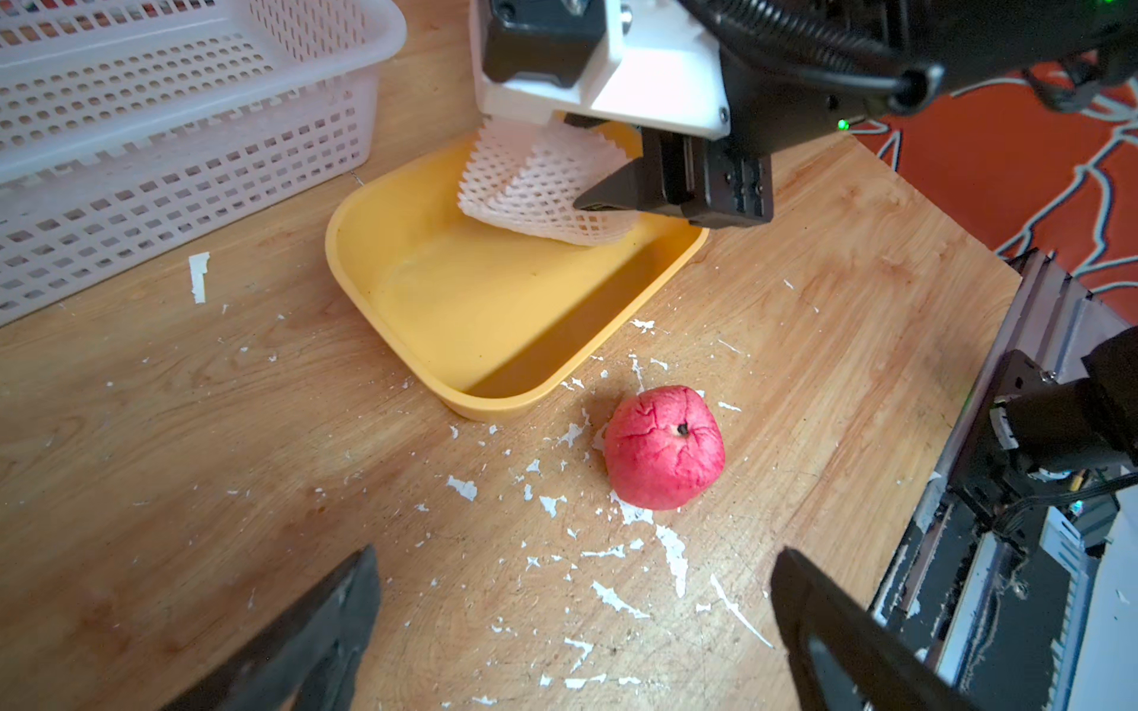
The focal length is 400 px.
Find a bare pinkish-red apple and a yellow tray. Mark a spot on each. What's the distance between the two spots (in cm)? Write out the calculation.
Bare pinkish-red apple: pixel (661, 438), depth ≈ 21.3 cm
Yellow tray: pixel (492, 307), depth ≈ 29.4 cm
Gap in the image plane ≈ 13.0 cm
Depth gap = 29.4 − 21.3 = 8.1 cm
Total distance = √(gap in the image plane² + depth gap²) = √(13.0² + 8.1²) = 15.3 cm
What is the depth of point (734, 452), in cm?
29.1
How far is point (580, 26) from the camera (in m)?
0.108
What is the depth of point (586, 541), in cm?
24.4
